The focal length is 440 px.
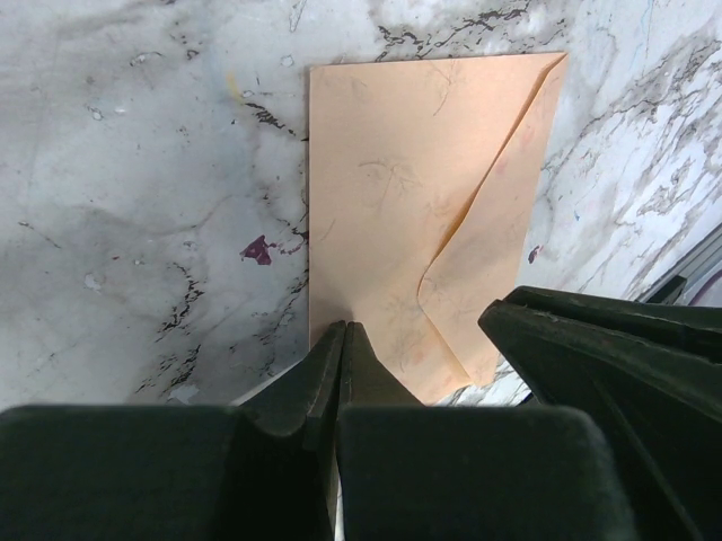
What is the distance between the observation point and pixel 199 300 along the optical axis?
0.11 metres

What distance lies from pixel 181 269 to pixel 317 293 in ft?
0.14

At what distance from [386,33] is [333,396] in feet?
0.29

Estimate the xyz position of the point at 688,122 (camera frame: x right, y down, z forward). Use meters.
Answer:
(0.203, -0.096, 0.273)

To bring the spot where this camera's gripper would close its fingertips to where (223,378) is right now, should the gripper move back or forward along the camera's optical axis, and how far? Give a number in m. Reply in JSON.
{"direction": "back", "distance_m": 0.019}

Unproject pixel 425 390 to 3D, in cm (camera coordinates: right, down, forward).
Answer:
(2.9, 5.5, 21.2)

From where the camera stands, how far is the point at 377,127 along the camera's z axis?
12.3 cm

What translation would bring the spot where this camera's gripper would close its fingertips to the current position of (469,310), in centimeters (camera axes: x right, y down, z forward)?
(5.4, -0.3, 5.1)

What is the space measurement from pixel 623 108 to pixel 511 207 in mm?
87

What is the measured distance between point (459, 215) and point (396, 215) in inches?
1.29

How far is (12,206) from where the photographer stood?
0.08 m

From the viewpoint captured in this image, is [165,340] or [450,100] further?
[450,100]

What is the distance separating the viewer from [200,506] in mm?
29

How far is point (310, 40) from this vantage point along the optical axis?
0.329 ft

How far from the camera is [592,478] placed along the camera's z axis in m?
0.03

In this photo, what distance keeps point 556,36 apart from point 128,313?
163 mm

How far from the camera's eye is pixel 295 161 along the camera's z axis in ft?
0.37

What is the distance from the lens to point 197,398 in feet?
0.42

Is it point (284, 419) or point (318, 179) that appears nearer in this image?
point (284, 419)

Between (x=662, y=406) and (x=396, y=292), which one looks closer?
(x=662, y=406)

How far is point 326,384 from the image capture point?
91 mm

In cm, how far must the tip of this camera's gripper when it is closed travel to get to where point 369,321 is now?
1.3

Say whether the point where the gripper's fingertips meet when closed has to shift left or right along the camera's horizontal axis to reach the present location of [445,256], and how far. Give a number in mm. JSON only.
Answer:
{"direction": "right", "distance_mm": 37}

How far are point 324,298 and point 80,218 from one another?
7.1cm

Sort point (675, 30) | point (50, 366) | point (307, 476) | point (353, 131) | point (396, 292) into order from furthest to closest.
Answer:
point (675, 30), point (396, 292), point (353, 131), point (50, 366), point (307, 476)

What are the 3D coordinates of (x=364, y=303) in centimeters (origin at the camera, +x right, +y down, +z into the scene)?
(0.0, 1.0, 15.4)

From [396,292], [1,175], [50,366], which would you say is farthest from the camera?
[396,292]
